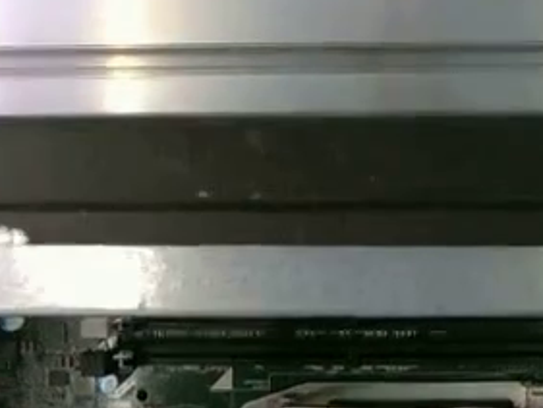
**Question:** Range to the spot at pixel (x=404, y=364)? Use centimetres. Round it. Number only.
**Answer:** 22

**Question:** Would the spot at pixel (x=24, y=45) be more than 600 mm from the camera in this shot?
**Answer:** no

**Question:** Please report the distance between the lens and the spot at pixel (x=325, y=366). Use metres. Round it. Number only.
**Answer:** 0.22

